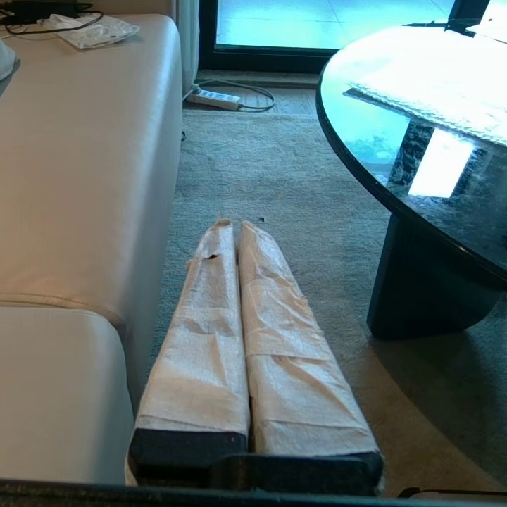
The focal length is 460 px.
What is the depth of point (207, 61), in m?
1.824
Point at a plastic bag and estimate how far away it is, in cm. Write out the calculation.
Position in the image: (108, 30)
Edge pixels: (58, 32), (139, 30)
Size in pixels = √((139 − 58)² + (32 − 30)²) = 81 px
Physical size ≈ 14.6 cm
Depth = focal length × physical size ÷ size in pixels = 460 × 14.6 ÷ 81 = 82.9 cm
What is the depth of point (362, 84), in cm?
72.9
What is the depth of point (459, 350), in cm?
89.7
